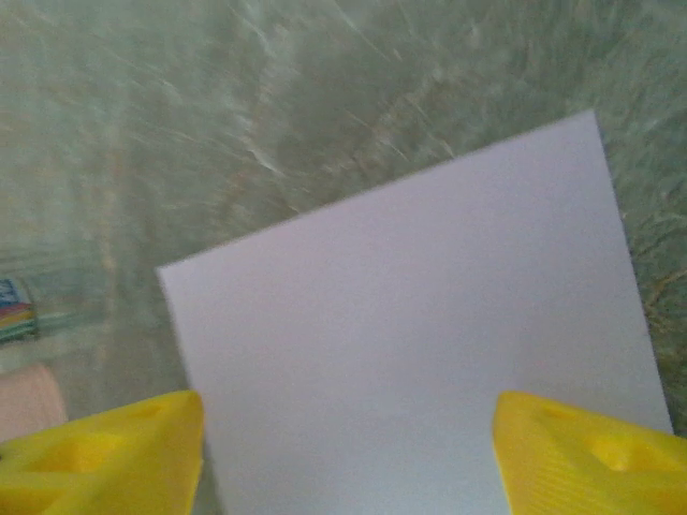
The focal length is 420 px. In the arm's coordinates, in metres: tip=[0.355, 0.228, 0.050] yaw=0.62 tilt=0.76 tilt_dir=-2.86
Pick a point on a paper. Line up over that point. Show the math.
Paper: pixel (354, 337)
Going straight down, the gripper lands at: (427, 360)
Error right in the image ≈ -0.026 m
Error up in the image ≈ 0.000 m
Image right, in the arm's axes = (cos(yaw), sin(yaw)) = (cos(0.62), sin(0.62)) = (0.814, 0.581)
Image up, in the arm's axes = (-sin(yaw), cos(yaw)) = (-0.581, 0.814)
Move = error right × image right + error up × image up = -0.026 × (0.814, 0.581) + 0.000 × (-0.581, 0.814) = (-0.021, -0.015) m
Goal = tip + move = (0.355, 0.228) + (-0.021, -0.015) = (0.334, 0.213) m
Length of the move = √((-0.021)² + (-0.015)²) = 0.026 m
Already lined up (within 0.02 m)? 0.026 ≥ 0.02, so no
